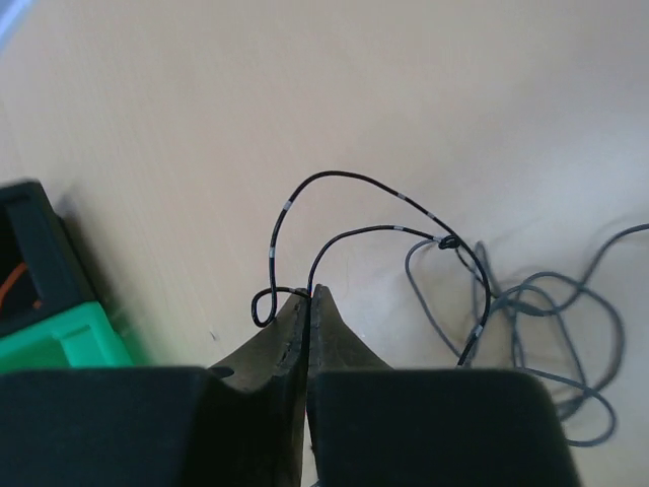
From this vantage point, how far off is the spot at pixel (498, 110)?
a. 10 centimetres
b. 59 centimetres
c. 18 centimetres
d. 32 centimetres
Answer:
c
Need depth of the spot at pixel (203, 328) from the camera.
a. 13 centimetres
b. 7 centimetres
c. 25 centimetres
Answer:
c
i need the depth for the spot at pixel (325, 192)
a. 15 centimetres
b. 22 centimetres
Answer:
b
